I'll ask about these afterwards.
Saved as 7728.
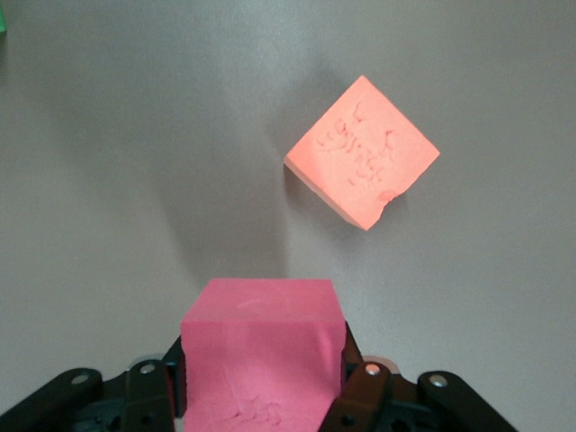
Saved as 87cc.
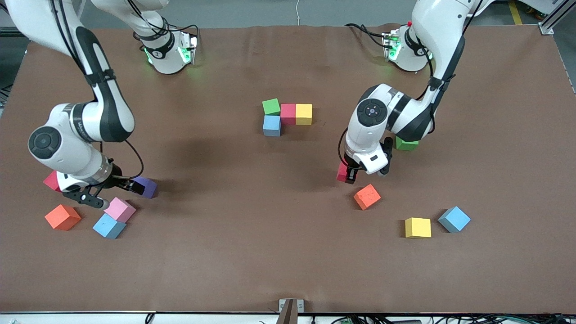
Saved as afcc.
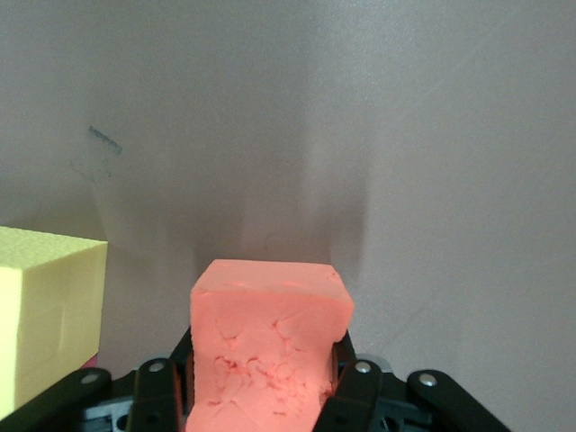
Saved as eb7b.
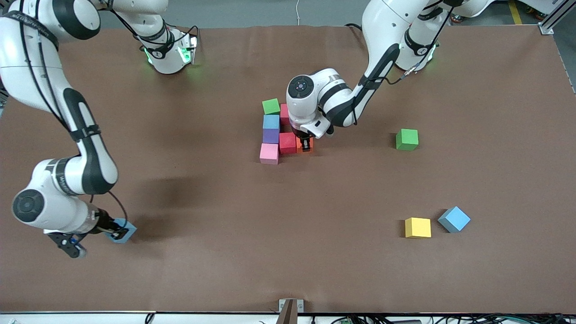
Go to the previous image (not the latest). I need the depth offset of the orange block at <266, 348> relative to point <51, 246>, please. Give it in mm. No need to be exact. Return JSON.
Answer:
{"value_mm": -38}
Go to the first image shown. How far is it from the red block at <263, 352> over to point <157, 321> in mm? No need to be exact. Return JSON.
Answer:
{"value_mm": 159}
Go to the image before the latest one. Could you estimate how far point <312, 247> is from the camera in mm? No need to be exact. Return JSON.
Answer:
{"value_mm": 184}
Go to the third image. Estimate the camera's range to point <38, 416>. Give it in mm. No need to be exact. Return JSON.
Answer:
{"value_mm": 91}
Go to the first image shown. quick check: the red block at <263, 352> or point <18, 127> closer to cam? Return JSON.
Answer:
{"value": "red block at <263, 352>"}
